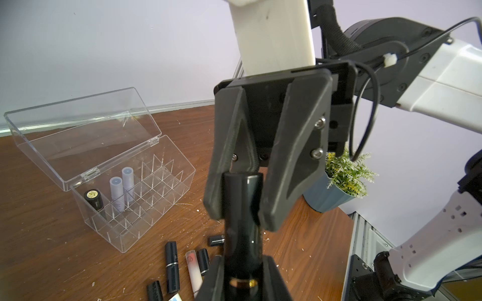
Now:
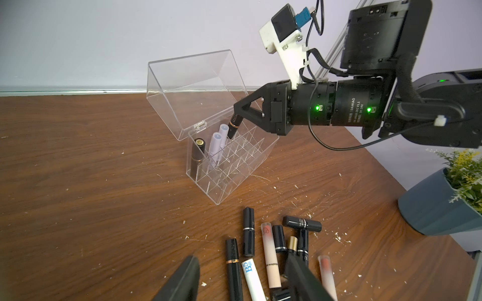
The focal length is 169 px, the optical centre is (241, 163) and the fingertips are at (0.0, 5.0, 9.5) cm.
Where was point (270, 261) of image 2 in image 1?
[196, 288]
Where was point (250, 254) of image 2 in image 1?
[175, 289]
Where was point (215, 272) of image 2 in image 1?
out of view
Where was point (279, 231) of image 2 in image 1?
[203, 254]
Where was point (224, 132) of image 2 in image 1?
[126, 175]
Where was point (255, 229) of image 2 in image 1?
[179, 261]
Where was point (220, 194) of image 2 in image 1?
[131, 238]
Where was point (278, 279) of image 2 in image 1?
out of view
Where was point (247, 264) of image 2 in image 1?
[173, 300]
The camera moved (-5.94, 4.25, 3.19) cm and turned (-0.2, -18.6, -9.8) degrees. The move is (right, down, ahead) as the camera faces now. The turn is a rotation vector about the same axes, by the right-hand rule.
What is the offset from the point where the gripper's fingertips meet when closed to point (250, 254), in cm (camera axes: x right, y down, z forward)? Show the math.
In image 1: (175, 289)
Lens distortion: small
Corrected for the turn = (175, 289) rotated by (0.2, 18.6, 9.8) degrees = (215, 270)
Parallax in x = 215 − 250 = -35 px
Pixels from centre = 215 − 241 = -26 px
Depth = (focal length × move right − pixels from centre × move ahead) / parallax = (169 × (-5.94) − (-26) × 3.19) / (-35) = (-1003.86 − (-82.94)) / (-35) = -920.92 / (-35) = 26.3 cm
Right of the camera ≈ 1.4 cm
Down from the camera ≈ 13.1 cm
From the fingertips = (right, down, depth) − fingertips = (1.4, 13.1, 26.3) − (0.0, 5.0, 9.5) = (1.4, 8.1, 16.8) cm
Would closing now pinch that exact spot? no
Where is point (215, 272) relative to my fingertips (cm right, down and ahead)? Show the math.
In image 1: out of view, so can't triangulate
Estimated depth ≈ 25.1 cm
Right of the camera ≈ -3.8 cm
Down from the camera ≈ 15.1 cm
From the fingertips = (right, down, depth) − fingertips = (-3.8, 15.1, 25.1) − (0.0, 5.0, 9.5) = (-3.8, 10.1, 15.6) cm
Would closing now pinch that exact spot? no
